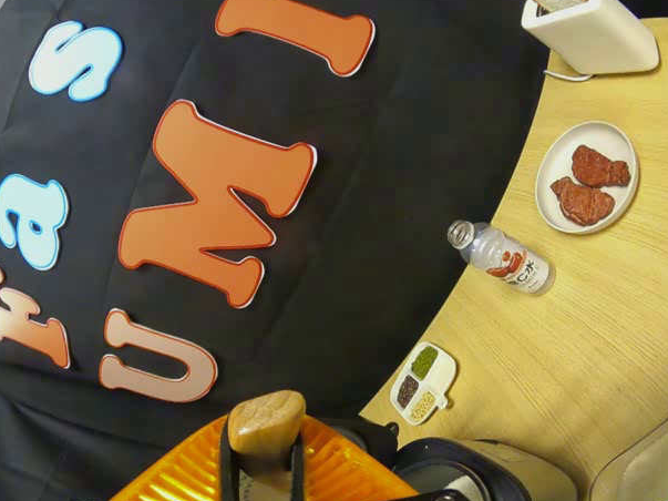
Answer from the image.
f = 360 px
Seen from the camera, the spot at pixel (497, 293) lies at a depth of 60.2cm.
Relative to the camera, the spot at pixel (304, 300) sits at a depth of 72.8cm.
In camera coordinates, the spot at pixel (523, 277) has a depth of 46.1cm.
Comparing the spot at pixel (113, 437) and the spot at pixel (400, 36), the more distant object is the spot at pixel (113, 437).
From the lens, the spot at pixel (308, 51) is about 57.1cm away.
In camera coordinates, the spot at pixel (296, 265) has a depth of 69.8cm.
